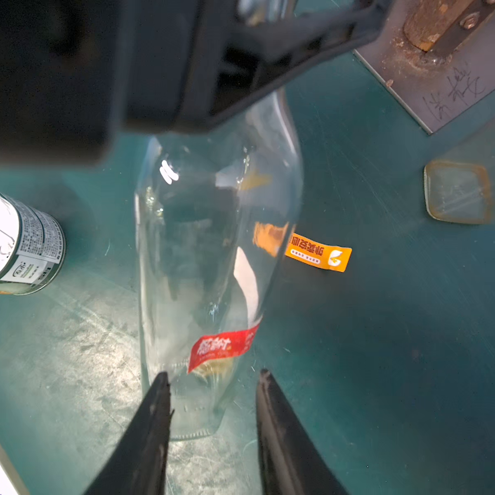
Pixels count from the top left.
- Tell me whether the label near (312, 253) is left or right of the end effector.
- right
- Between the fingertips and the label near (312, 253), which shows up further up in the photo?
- the label near (312, 253)
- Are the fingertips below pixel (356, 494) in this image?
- no
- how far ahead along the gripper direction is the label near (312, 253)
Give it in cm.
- roughly 15.5 cm
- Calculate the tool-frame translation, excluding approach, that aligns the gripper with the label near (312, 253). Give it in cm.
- right by 9.4 cm; down by 3.8 cm
